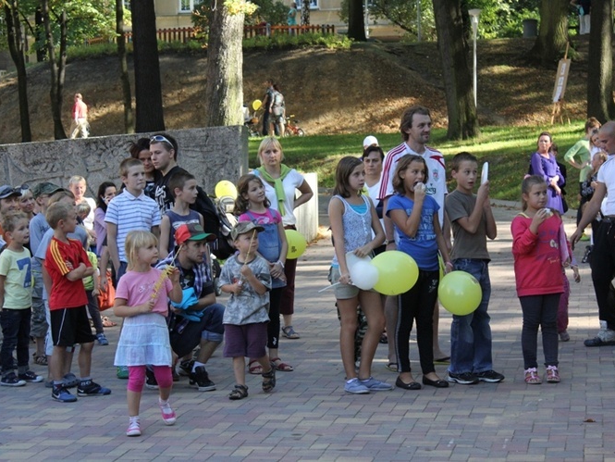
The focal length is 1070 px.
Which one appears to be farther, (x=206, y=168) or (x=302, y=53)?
(x=302, y=53)

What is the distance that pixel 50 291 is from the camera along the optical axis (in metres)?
8.47

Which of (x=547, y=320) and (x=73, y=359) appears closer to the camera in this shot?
(x=547, y=320)

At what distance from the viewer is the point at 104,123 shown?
1676 inches

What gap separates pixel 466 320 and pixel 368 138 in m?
3.62

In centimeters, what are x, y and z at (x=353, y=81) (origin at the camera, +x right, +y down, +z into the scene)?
(181, -584, 4194)

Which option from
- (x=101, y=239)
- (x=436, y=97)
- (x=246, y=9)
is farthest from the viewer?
(x=436, y=97)

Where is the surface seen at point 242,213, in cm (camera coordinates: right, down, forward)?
(-54, -15, 899)

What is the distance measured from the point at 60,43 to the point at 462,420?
34012 mm

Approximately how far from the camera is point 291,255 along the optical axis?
9.80 meters

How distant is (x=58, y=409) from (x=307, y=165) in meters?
21.8

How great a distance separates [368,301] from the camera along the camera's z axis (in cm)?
827

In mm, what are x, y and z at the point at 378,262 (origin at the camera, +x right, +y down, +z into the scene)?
(527, 233, 7917)

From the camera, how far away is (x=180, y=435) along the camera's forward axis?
7.19 meters

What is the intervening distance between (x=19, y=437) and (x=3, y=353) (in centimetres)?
197

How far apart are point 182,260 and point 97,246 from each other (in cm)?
280

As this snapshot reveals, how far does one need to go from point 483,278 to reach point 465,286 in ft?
1.74

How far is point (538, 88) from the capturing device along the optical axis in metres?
39.5

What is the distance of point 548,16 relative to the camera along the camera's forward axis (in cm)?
3896

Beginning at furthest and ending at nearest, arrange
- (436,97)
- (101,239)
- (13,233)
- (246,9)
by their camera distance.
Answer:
(436,97)
(246,9)
(101,239)
(13,233)

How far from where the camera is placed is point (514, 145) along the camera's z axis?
2771cm

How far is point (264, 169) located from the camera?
10.1 metres

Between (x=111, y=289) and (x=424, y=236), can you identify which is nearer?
(x=424, y=236)
